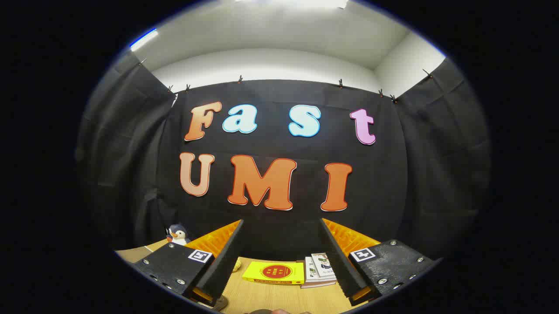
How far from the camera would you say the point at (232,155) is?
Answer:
790 mm.
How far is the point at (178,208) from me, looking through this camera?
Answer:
769 mm.
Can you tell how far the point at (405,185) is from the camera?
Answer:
698 mm.
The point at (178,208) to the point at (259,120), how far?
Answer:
899 mm.
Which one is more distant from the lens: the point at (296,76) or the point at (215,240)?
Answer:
The point at (296,76).
